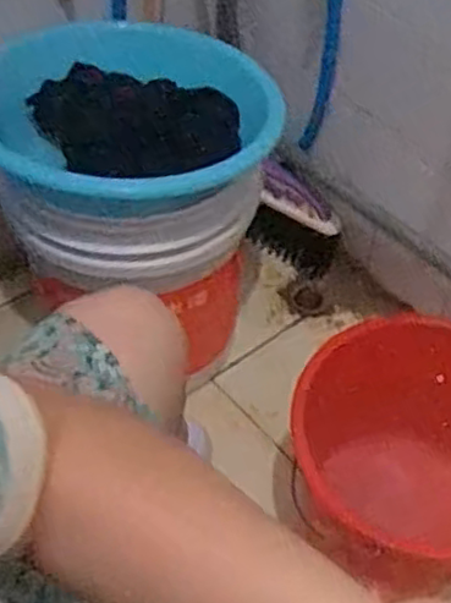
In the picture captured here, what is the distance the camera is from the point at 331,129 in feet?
3.741

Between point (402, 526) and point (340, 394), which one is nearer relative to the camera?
point (402, 526)

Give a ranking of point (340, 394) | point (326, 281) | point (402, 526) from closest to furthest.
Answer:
point (402, 526)
point (340, 394)
point (326, 281)

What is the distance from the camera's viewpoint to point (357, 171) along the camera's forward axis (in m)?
1.159

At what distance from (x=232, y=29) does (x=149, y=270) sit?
1.980 feet

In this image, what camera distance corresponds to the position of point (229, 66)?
3.099 feet

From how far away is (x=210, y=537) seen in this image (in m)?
0.338

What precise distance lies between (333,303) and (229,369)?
0.616 ft

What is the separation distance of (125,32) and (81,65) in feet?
0.220

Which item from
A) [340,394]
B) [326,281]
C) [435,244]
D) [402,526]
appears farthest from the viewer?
[326,281]

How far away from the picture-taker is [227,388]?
116.7 centimetres

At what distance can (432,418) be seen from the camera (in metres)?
0.867

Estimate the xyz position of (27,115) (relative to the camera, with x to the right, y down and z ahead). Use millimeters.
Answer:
(-230, -218, 972)

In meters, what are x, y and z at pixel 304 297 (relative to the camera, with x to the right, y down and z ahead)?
(0.123, -0.006, 1.235)

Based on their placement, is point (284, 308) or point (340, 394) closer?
point (340, 394)

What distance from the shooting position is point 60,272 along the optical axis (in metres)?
0.924

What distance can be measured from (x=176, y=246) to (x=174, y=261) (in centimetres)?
2.4

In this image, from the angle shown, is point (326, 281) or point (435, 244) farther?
point (326, 281)

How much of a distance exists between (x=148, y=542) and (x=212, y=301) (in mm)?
687

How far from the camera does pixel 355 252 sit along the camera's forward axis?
120.1 centimetres

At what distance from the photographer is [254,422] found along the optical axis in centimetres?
115.8

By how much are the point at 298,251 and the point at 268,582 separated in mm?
964

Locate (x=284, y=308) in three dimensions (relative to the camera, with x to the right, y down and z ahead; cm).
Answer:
(9.2, 1.1, 124.4)
